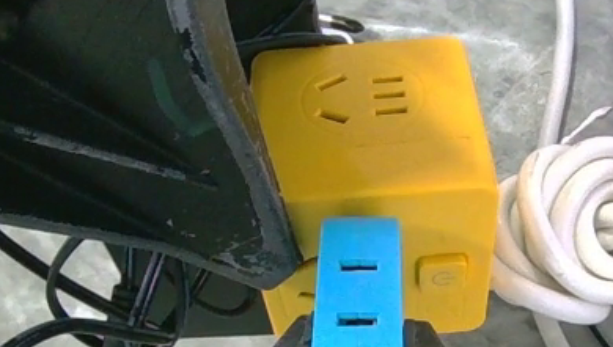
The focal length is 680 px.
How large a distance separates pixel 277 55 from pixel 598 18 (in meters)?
0.154

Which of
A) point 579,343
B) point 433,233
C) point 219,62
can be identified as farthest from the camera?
point 579,343

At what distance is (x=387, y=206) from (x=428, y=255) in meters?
0.019

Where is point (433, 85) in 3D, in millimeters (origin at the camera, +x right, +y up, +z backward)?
(32, 22, -172)

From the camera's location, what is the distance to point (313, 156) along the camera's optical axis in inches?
6.28

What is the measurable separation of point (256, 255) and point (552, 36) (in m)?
0.183

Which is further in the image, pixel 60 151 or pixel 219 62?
pixel 60 151

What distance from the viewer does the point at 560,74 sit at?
0.261 meters

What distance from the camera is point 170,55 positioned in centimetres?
11.8

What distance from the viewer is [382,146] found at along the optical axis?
6.25 inches

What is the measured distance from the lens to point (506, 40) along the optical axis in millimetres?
283

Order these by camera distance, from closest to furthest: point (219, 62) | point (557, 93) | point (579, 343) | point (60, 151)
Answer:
point (219, 62)
point (60, 151)
point (579, 343)
point (557, 93)

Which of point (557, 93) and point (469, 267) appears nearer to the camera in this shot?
point (469, 267)

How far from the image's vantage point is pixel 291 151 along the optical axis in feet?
0.530

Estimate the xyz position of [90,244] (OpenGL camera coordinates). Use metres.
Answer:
(-0.098, -0.033, -0.327)

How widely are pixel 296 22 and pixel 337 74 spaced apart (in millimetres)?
21

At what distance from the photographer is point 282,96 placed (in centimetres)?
17.5

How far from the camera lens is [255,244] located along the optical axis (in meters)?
0.147

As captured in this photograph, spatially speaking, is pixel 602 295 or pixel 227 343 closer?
pixel 602 295

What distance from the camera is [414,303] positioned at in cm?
17.0

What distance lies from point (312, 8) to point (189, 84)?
7.4cm

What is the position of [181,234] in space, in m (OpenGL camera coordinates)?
(-0.026, -0.013, -0.147)

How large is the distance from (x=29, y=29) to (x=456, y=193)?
8.7 cm
